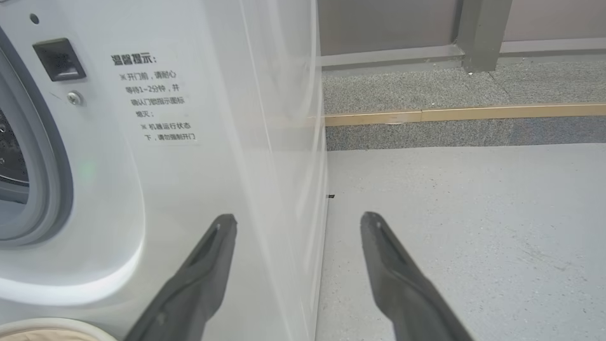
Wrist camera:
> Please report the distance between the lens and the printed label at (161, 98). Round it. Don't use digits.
Six inches
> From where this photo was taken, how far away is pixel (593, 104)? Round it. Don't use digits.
Thirty-one inches
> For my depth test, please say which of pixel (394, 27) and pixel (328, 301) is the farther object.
Pixel (394, 27)
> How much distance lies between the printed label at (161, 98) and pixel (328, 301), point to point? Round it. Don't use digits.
Nineteen inches
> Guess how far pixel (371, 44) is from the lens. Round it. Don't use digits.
Forty-three inches
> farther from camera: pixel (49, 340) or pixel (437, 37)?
Pixel (437, 37)
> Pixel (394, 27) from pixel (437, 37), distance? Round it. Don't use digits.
Six inches
